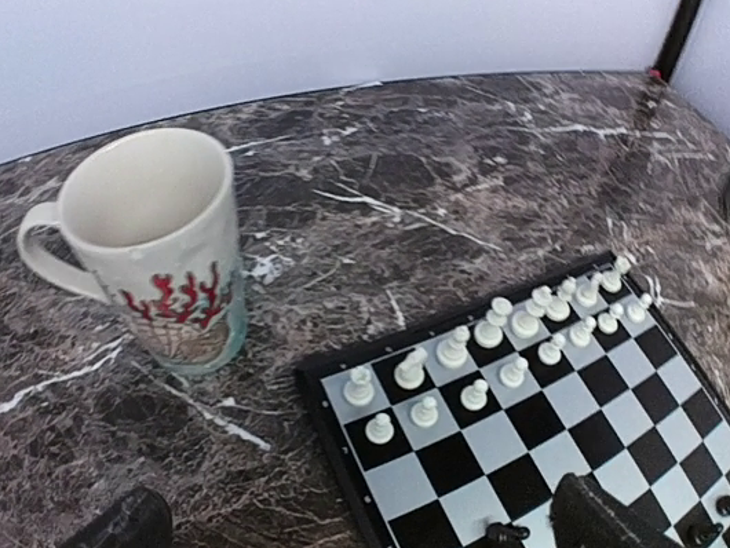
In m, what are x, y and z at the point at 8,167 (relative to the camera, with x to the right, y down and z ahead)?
(-0.407, -0.121, 0.425)

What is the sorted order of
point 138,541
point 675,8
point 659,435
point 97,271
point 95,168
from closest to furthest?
point 138,541 < point 97,271 < point 95,168 < point 659,435 < point 675,8

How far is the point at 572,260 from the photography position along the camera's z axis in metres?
0.383

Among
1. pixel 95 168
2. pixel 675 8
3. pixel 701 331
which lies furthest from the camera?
pixel 675 8

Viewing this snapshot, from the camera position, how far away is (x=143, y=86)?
1.526 ft

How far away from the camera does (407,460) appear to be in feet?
0.845

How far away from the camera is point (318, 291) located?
1.143ft

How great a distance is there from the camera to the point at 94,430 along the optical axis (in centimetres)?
26.6

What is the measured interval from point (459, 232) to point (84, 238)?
288 millimetres

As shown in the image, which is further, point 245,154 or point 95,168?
point 245,154

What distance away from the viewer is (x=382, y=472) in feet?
0.828

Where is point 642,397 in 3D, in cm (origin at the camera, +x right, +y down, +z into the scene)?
(19.5, 8.7, 28.6)

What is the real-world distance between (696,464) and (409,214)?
0.304m

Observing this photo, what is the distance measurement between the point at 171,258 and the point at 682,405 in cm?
34.3

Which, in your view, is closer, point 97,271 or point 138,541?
point 138,541

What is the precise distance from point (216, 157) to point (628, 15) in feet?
2.371

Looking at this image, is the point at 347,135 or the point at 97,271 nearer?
the point at 97,271

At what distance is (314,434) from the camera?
0.920ft

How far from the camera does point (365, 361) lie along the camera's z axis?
0.297 m

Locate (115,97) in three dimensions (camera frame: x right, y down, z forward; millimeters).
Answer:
(-284, -201, 461)

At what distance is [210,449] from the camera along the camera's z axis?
26.9cm

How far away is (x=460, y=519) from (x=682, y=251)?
13.77 inches

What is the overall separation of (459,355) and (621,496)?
14.2cm
